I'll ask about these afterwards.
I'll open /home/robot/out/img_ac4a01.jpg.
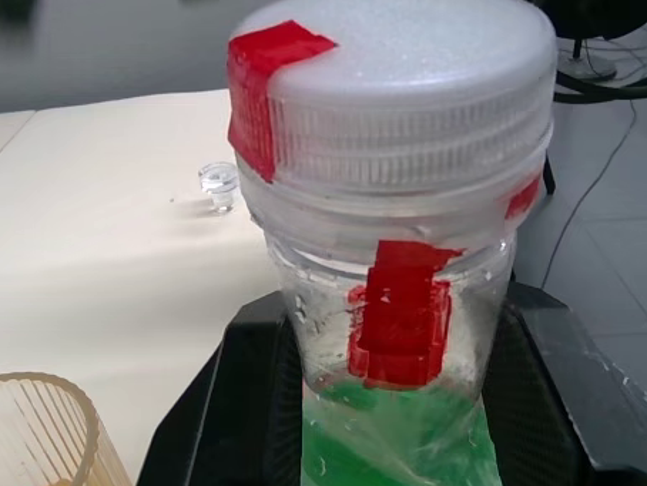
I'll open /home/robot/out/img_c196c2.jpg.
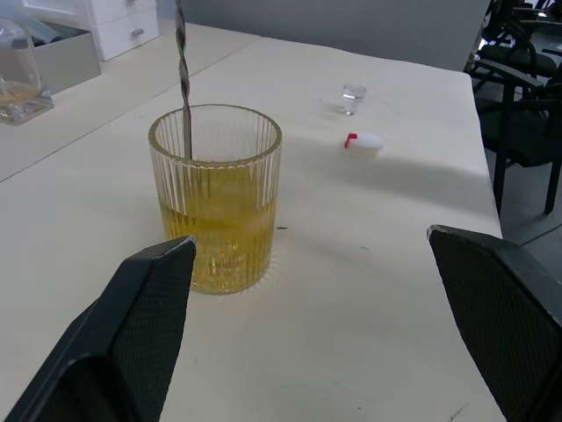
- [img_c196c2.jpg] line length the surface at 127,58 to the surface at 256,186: 48 cm
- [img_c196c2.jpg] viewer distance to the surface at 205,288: 21 cm
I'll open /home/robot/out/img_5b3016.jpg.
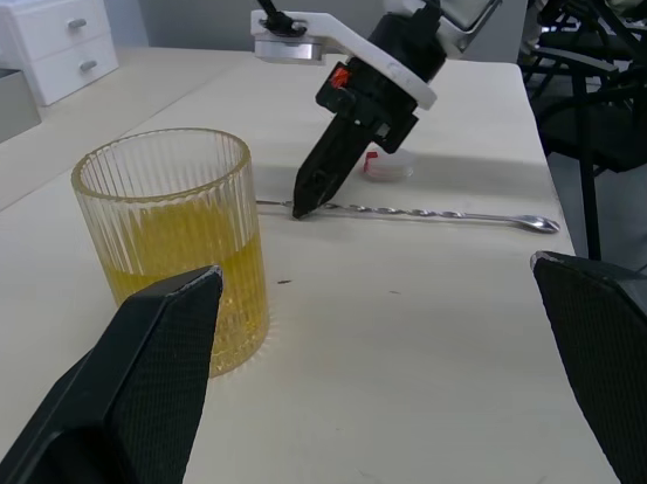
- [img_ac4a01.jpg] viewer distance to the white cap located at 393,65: 6 cm
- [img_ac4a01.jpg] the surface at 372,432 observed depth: 8 cm
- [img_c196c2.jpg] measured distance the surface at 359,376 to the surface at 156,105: 37 cm
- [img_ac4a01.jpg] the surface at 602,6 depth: 24 cm
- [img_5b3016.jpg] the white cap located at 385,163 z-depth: 37 cm
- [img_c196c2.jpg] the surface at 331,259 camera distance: 25 cm
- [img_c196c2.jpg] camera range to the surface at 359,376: 18 cm
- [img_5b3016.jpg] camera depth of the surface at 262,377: 22 cm
